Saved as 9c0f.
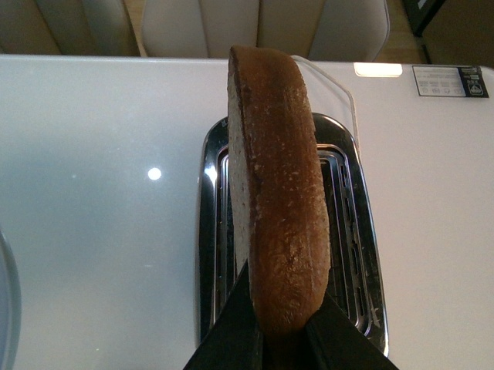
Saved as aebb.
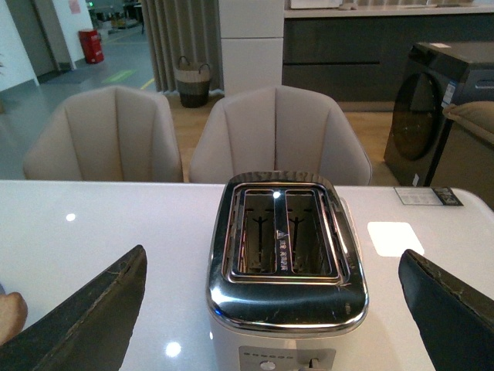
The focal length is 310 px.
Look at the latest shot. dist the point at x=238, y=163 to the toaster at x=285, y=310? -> 0.671 metres
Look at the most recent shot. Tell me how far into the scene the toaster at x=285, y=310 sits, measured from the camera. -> 0.263 metres
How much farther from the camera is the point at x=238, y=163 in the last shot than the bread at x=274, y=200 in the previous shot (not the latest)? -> 0.838 metres
